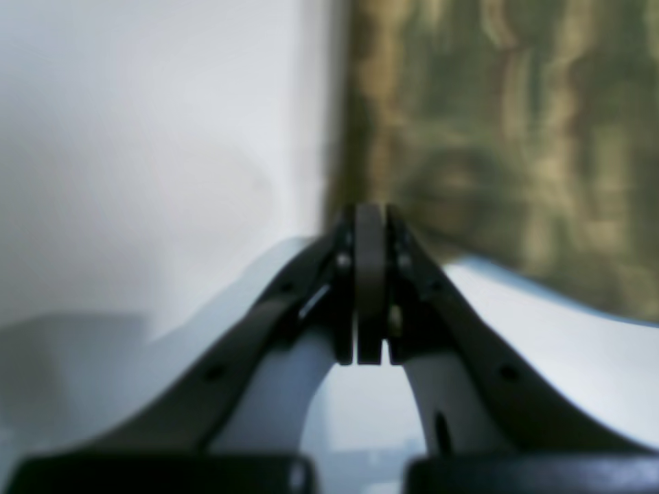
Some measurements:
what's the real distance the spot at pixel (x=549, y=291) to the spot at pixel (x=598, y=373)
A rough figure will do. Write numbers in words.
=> Five centimetres
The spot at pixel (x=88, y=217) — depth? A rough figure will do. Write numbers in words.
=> Fourteen centimetres
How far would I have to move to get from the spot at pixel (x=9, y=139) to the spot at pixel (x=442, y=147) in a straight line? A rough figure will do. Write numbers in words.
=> Sixteen centimetres
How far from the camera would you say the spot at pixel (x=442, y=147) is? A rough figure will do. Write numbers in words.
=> Fourteen centimetres
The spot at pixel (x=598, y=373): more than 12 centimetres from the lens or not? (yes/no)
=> Yes
